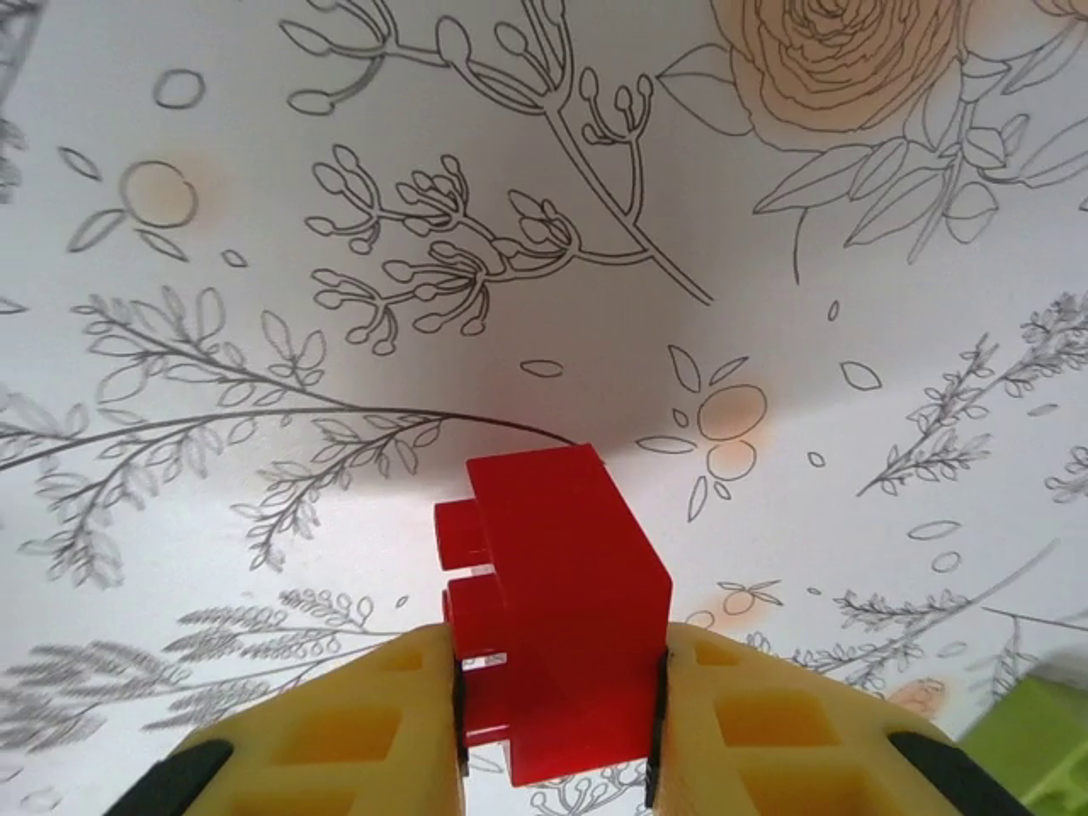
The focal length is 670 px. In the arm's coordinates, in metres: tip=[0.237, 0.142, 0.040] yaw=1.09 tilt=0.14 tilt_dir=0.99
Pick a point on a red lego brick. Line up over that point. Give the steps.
Red lego brick: pixel (561, 578)
Where the gripper would land: (557, 660)
Error right in the picture ≈ -0.001 m
Error up in the picture ≈ 0.020 m
Picture right, in the arm's axes = (cos(yaw), sin(yaw)) = (cos(1.09), sin(1.09)) = (0.462, 0.887)
Picture up, in the arm's axes = (-sin(yaw), cos(yaw)) = (-0.887, 0.462)
Move = error right × picture right + error up × picture up = -0.001 × (0.462, 0.887) + 0.020 × (-0.887, 0.462) = (-0.018, 0.008) m
New position = tip + move = (0.237, 0.142) + (-0.018, 0.008) = (0.219, 0.150) m
Length of the move = √((-0.018)² + 0.008²) = 0.01970 m
Lined up to begin with (within 0.02 m)? 0.01970 < 0.02, so yes
